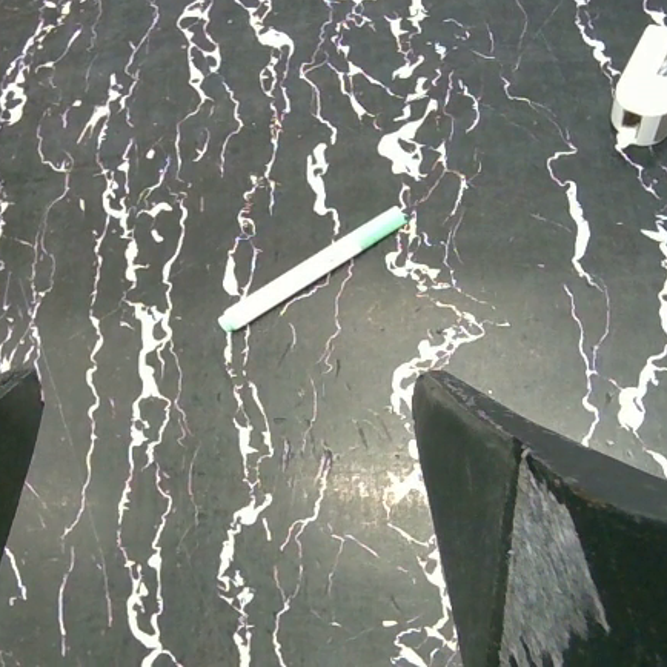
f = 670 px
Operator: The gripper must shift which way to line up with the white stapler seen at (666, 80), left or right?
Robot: Right.
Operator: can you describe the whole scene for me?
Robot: a white pen or marker with light green ends lies diagonally near the middle of a dark, white-veined surface. part of a white object, which looks like a stapler, pokes in at the top right. two dark gripper fingers show at the lower left and lower right, with nothing between them but the surface.
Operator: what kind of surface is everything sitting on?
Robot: a black marble-look surface with white veins
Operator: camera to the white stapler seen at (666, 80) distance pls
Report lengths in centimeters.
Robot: 35cm.
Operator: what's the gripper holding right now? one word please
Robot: nothing
